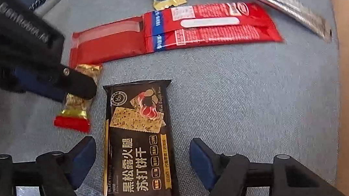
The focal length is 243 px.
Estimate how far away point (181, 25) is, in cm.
23.3
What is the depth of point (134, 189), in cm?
12.1
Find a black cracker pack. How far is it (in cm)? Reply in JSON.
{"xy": [141, 144], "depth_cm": 13.8}
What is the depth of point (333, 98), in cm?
16.0
